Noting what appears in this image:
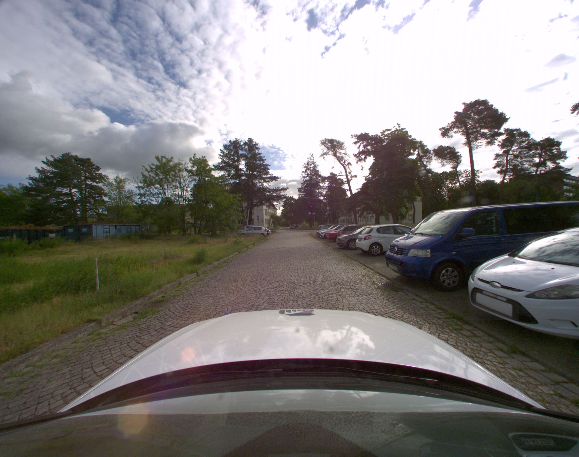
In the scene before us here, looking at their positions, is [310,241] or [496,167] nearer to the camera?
[310,241]

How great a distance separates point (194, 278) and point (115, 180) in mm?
60034

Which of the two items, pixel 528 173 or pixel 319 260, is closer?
pixel 319 260

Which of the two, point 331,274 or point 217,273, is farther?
point 217,273

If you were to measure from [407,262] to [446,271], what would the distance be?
845mm

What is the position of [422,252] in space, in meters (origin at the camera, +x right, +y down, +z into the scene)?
(3.03, 0.58, 5.09)

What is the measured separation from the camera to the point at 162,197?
82.5ft

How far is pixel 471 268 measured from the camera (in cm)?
400

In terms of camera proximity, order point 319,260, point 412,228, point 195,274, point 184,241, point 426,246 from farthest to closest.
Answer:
point 184,241 → point 319,260 → point 195,274 → point 412,228 → point 426,246

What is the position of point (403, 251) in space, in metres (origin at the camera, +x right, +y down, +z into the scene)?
(2.81, 0.61, 5.53)

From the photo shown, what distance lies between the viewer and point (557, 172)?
1578 inches

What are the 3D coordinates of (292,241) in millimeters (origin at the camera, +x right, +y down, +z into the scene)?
(-130, 1295, 20444)

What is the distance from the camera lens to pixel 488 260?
3.88 m

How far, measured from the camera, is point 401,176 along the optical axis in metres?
26.6

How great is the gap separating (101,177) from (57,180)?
9.39m

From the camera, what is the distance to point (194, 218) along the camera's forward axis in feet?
85.6

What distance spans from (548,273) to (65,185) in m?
67.0

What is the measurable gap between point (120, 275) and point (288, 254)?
6.92 meters

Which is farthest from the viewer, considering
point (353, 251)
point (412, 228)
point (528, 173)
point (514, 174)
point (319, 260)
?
point (514, 174)

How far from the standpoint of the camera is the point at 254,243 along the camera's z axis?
18.0m

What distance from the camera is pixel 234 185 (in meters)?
46.5

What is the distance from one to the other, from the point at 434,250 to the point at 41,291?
8263 millimetres

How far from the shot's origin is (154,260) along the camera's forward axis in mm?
8367
